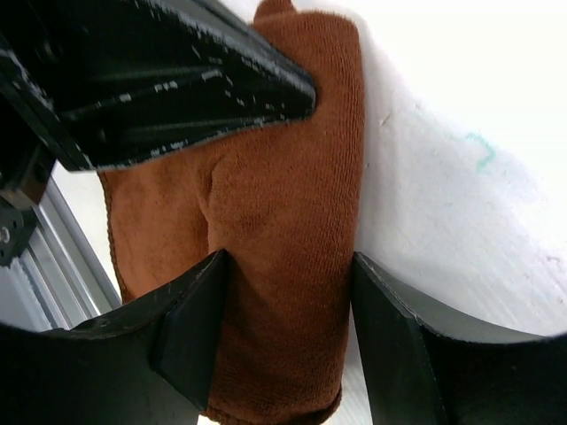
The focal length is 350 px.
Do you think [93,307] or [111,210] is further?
[93,307]

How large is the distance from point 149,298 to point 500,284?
12.0 cm

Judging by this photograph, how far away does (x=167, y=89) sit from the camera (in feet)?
0.35

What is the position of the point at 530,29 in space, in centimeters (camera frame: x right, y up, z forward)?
(7.9, 6.2, 11.4)

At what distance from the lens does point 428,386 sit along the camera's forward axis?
6.5 cm

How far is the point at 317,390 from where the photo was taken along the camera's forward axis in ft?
0.44

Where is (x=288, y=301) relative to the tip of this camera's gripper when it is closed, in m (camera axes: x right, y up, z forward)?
(0.001, -0.013, -0.020)

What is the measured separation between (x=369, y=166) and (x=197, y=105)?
7.3 cm

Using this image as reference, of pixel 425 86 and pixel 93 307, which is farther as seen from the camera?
pixel 93 307

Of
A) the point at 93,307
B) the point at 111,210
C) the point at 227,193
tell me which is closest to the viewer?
the point at 227,193

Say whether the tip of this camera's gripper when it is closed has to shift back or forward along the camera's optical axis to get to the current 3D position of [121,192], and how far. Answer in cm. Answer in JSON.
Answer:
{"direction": "forward", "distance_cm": 5.6}

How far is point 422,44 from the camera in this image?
131 millimetres

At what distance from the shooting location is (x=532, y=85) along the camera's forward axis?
0.379ft

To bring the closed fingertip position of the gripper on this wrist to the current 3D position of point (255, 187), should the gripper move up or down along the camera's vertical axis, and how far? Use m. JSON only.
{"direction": "up", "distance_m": 0.030}

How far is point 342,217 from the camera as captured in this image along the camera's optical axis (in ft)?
0.42

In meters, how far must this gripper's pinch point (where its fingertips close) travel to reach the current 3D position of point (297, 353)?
0.04

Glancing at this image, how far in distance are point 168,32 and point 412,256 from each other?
0.381 feet

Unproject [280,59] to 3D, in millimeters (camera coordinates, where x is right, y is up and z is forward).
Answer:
(-3, 53, 115)

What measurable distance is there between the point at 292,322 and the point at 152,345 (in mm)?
68

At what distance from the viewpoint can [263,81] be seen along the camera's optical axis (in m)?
0.11

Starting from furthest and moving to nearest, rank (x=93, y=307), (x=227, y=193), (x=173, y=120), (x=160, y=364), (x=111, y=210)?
1. (x=93, y=307)
2. (x=111, y=210)
3. (x=227, y=193)
4. (x=173, y=120)
5. (x=160, y=364)

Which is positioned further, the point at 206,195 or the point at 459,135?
the point at 206,195

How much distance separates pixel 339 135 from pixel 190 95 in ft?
0.18

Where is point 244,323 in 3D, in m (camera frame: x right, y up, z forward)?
(-0.018, -0.041, 0.136)

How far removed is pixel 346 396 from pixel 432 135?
0.407 ft

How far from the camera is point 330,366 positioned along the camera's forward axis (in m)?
0.13

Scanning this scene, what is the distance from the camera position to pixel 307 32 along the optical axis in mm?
126
